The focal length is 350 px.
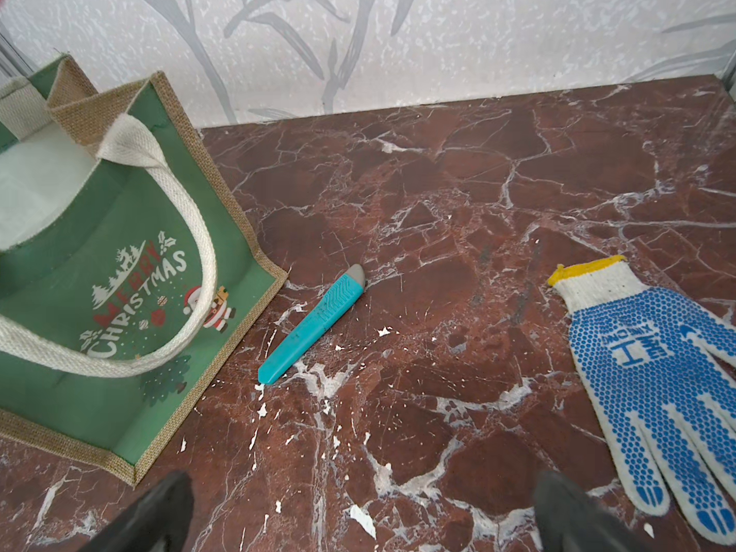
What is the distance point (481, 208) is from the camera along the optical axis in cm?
43.7

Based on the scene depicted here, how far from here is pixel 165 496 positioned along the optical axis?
81mm

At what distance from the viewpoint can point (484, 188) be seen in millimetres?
456

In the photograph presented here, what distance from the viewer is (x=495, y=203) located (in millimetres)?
437

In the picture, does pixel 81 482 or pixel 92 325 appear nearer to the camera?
pixel 92 325

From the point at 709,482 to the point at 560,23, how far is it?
0.54 meters

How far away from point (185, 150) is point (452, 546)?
36.4 centimetres

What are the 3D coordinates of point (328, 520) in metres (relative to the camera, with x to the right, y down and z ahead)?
(-0.033, 0.186, 0.278)

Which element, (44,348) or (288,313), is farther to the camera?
(288,313)

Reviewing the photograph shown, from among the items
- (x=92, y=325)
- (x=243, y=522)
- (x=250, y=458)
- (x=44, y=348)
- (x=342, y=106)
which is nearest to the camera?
(x=44, y=348)

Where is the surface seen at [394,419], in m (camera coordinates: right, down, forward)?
(0.024, 0.122, 0.314)

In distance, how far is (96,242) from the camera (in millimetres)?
232

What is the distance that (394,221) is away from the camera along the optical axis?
1.482ft

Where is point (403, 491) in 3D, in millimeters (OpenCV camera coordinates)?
(28, 165, 281)

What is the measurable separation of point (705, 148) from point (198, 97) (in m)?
0.79

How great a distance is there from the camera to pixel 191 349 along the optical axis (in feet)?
1.22

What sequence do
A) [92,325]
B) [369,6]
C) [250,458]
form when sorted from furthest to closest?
[369,6], [250,458], [92,325]

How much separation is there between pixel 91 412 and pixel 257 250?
21.2cm

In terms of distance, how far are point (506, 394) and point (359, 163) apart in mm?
365

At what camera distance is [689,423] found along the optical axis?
0.27 meters

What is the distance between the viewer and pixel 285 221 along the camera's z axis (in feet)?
1.61

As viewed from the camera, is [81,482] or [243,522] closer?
[243,522]

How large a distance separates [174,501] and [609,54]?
69.5cm
